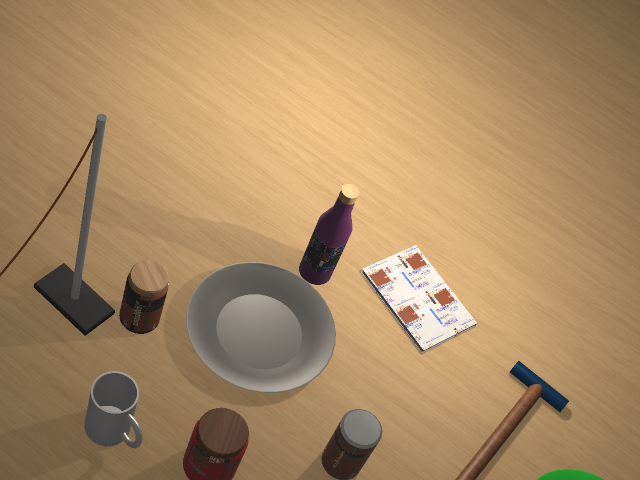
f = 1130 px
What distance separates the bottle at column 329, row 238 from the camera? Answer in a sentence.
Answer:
The bottle at column 329, row 238 sits 1.9 m from the camera.
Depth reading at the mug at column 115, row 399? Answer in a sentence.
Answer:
The depth of the mug at column 115, row 399 is 1.7 m.
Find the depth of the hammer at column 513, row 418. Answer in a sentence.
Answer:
The camera's distance to the hammer at column 513, row 418 comes out to 1.9 m.
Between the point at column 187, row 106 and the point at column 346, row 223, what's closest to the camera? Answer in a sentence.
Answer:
In this photo, of the point at column 187, row 106 and the point at column 346, row 223, the one closer to the camera is the point at column 346, row 223.
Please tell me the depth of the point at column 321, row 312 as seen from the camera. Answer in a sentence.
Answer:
The image puts the point at column 321, row 312 at a depth of 1.9 m.
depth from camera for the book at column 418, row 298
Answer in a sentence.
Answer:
The depth of the book at column 418, row 298 is 2.0 m.
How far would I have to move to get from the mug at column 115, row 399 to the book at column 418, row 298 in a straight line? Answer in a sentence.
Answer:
From the mug at column 115, row 399 to the book at column 418, row 298 it is 0.6 m.
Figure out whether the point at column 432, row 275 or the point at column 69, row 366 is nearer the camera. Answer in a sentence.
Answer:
In the depth comparison of the point at column 69, row 366 and the point at column 432, row 275, the closer one is the point at column 69, row 366.
